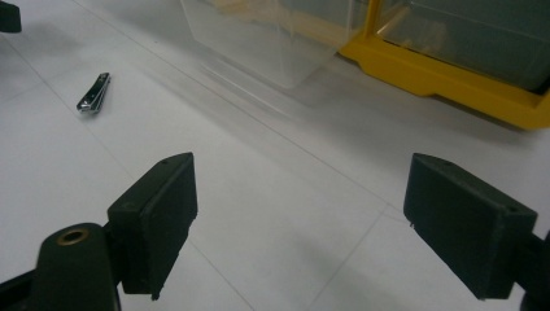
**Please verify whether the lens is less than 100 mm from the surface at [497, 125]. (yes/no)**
no

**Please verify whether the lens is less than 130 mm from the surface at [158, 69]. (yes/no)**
no

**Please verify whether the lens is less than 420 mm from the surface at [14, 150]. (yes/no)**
yes

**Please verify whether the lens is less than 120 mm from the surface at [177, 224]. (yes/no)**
yes

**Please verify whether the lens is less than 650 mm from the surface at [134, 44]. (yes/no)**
yes

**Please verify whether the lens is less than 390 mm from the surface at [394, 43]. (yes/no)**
yes

